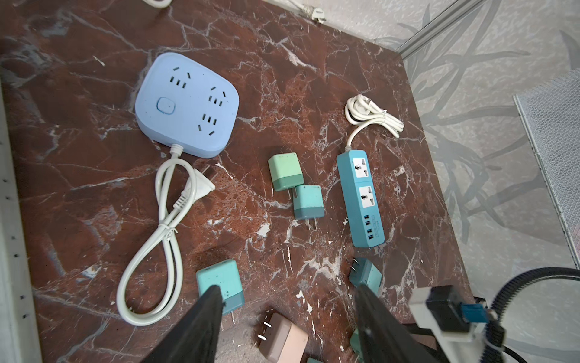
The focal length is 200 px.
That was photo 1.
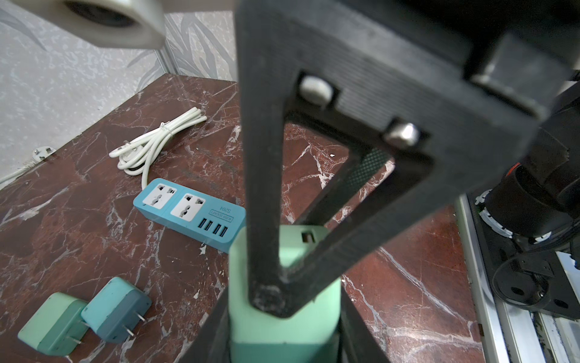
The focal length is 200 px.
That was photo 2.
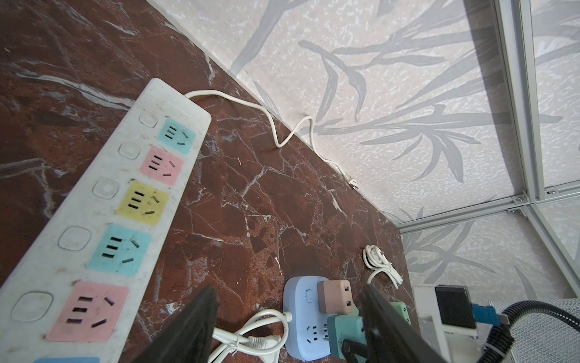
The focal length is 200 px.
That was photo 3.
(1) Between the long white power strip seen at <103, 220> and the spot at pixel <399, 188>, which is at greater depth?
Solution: The spot at pixel <399, 188>
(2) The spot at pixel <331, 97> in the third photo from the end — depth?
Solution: 412mm
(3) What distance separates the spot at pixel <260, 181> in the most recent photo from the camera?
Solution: 358mm
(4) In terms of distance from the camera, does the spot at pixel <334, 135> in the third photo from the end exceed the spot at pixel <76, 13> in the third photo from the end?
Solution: Yes
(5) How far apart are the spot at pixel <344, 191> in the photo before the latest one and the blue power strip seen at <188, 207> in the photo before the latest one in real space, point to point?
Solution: 240mm
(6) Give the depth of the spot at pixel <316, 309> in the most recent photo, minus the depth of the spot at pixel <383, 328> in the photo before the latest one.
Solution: 105mm
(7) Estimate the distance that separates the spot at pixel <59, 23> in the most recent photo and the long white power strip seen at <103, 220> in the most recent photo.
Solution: 222mm
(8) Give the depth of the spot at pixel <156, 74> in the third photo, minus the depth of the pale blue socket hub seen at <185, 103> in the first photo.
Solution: 56mm
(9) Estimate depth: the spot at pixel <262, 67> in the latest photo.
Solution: 418mm
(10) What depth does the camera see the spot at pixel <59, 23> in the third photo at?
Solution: 224mm
